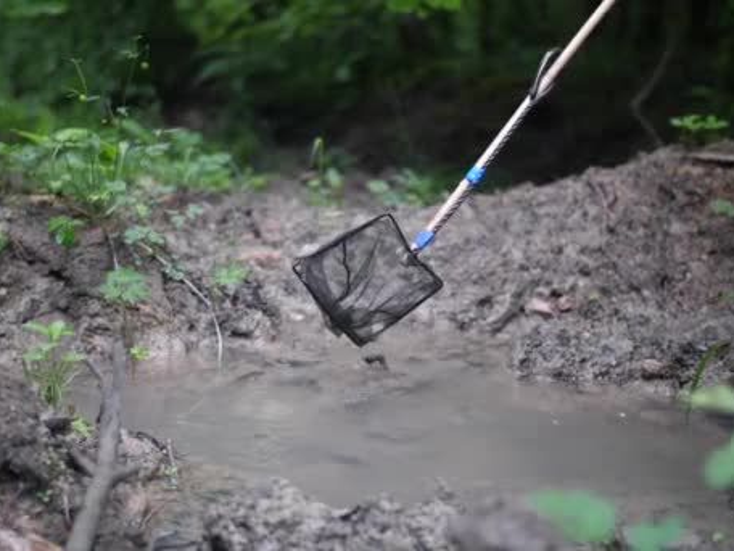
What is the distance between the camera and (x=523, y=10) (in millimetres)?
9926

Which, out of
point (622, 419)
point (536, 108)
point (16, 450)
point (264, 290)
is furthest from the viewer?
point (536, 108)

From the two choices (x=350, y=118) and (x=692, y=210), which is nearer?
(x=692, y=210)

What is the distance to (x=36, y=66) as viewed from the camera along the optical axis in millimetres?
7953

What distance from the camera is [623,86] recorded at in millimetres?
8557

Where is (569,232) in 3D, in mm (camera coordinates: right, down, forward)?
(1108, -234, 5620)

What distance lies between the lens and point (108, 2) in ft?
25.4

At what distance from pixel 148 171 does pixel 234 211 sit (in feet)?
2.01

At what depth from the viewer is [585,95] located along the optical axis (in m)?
8.46

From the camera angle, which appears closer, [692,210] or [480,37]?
[692,210]

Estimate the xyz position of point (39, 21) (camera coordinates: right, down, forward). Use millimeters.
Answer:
(-2639, -2043, 8100)

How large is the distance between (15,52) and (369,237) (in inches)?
200

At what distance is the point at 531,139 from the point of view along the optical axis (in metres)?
8.28

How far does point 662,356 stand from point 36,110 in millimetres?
5172

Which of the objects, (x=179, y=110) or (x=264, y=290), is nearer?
(x=264, y=290)

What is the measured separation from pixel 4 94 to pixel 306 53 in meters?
2.59

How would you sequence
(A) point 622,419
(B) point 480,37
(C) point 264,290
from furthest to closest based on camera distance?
(B) point 480,37, (C) point 264,290, (A) point 622,419

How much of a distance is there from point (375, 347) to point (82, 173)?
1.65m

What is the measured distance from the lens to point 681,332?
4.66m

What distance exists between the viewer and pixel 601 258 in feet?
17.7

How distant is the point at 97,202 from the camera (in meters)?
4.82

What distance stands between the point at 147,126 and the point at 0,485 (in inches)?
192

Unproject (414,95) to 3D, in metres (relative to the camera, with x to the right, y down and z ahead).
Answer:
(0.42, -1.59, 9.03)
